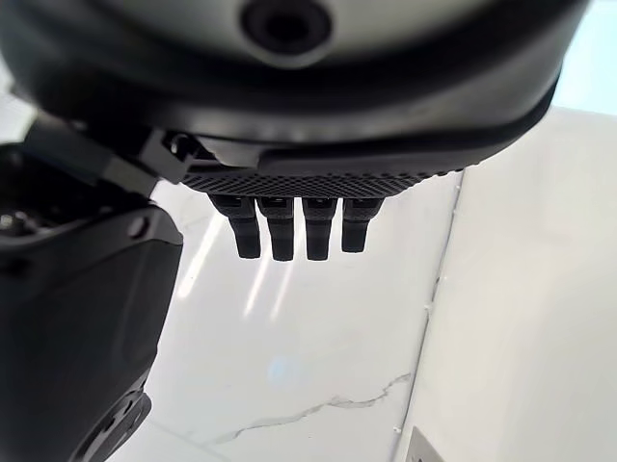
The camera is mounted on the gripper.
Estimate depth: the point at (x=219, y=372). A rough figure will do. Reply in plain English. I'd estimate 56 cm.
The point at (x=322, y=141) from the point at (x=319, y=362), distance? A rough figure will do. Reply in plain English. Somewhere around 54 cm.
I need to know if the point at (x=402, y=145) is closer than 3 cm to the camera. No
How far does the point at (x=356, y=232) lie from the point of view of this shot? A rough figure will do. Reply in plain English. 17 cm, roughly.
What is the distance between the camera and the point at (x=444, y=25)? A rough figure will do. Reply in plain English. Depth: 4 cm.
What's the z-distance of the point at (x=319, y=362) from the camera? A rough figure will do. Reply in plain English. 54 cm, roughly.
Need depth of the point at (x=322, y=141) from the camera. A rough figure will do. Reply in plain English. That's 6 cm.
